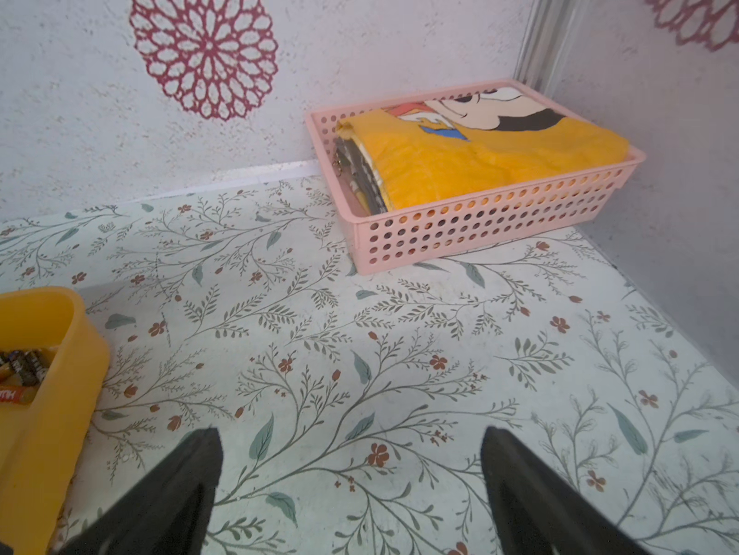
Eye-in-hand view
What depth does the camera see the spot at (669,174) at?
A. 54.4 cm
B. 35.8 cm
B

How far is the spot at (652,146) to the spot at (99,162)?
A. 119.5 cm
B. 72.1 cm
B

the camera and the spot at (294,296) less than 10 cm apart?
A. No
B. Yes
A

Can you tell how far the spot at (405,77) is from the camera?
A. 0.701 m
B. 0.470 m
B

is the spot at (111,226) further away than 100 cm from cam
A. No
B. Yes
A

